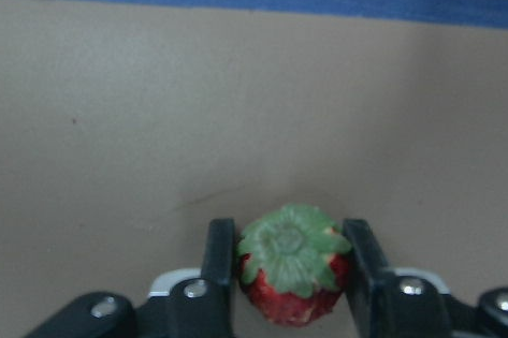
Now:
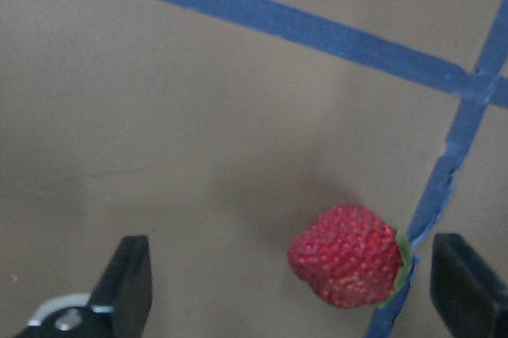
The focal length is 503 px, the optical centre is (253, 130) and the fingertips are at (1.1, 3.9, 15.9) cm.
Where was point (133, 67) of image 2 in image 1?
[213, 83]
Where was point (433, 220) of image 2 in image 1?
out of view
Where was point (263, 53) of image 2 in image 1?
[345, 38]
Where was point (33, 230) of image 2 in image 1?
[151, 265]
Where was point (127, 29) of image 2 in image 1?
[199, 46]
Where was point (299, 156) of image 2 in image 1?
[407, 141]
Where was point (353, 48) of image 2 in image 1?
[445, 10]
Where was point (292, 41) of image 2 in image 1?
[374, 18]
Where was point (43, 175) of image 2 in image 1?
[149, 209]
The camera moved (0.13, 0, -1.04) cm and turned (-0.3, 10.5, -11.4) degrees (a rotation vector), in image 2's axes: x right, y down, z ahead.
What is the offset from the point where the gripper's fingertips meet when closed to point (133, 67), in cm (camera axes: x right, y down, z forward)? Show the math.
In image 1: (213, 83)
Lens distortion: small
With the camera's turn undone = (213, 83) rotated by (0.3, -10.5, 11.4) degrees = (129, 62)
Parallax in y = 62 - 67 = -5 px, too small to triangulate
Depth ≈ 15.2 cm
Right of the camera = (x - centre x) × depth / focal length = (133 - 253) × 15.2 / 503 = -3.6 cm
Down from the camera = (y - centre y) × depth / focal length = (67 - 130) × 15.2 / 503 = -1.9 cm
From the fingertips = (right, down, depth) - fingertips = (-3.6, -1.9, 15.2) - (1.1, 3.9, 15.9) = (-4.7, -5.8, -0.7) cm
Would the fingertips close on that exact spot? no
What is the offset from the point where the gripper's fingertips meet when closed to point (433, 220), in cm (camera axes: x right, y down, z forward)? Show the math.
In image 1: out of view, so can't triangulate
Depth ≈ 17.6 cm
Right of the camera = (x - centre x) × depth / focal length = (433 - 253) × 17.6 / 503 = 6.3 cm
Down from the camera = (y - centre y) × depth / focal length = (220 - 130) × 17.6 / 503 = 3.1 cm
From the fingertips = (right, down, depth) - fingertips = (6.3, 3.1, 17.6) - (1.1, 3.9, 15.9) = (5.2, -0.8, 1.7) cm
Would the fingertips close on that exact spot? no
